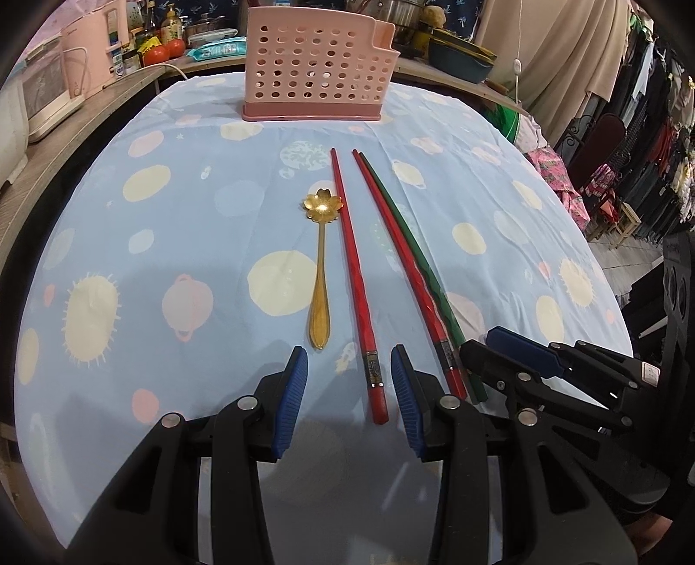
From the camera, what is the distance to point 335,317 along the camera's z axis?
155 millimetres

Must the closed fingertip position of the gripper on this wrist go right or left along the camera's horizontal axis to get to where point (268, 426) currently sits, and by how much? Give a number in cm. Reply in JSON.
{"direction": "left", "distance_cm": 2.4}

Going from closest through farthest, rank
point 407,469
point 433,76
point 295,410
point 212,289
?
point 295,410, point 407,469, point 212,289, point 433,76

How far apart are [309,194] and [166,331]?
0.147 meters

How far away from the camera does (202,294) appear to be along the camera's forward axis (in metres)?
0.146

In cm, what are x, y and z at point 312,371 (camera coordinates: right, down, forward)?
(-1.9, 4.7, 13.6)

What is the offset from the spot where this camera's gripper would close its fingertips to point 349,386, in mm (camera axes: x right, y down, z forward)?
(1, 21, 4)

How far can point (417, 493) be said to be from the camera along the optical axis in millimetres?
106

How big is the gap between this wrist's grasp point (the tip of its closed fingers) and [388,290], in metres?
0.056

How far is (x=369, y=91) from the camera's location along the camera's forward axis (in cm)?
27.8

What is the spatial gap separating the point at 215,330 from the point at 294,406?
72 millimetres

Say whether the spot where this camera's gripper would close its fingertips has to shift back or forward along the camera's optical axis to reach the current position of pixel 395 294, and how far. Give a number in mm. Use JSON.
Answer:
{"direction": "forward", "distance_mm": 40}

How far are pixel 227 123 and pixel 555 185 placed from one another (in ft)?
3.452

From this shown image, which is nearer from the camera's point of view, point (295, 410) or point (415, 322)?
point (295, 410)

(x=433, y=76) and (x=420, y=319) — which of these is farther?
(x=433, y=76)

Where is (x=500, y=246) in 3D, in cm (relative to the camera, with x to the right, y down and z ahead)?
(14.1, -3.3, 21.7)

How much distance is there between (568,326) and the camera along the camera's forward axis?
18.6 cm

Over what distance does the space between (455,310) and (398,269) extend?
0.158 ft

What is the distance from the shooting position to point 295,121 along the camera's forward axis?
0.269 meters

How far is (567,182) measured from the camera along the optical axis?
71.8cm

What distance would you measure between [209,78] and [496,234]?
563 millimetres

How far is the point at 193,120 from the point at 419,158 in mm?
282

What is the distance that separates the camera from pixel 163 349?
12.3 cm

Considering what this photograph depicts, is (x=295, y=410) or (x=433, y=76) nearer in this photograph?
(x=295, y=410)

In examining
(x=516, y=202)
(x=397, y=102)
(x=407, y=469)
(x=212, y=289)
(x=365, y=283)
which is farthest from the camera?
(x=397, y=102)

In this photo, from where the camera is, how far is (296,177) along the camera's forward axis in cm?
21.4

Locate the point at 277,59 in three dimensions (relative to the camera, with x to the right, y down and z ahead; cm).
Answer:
(-7.6, -24.1, 20.7)
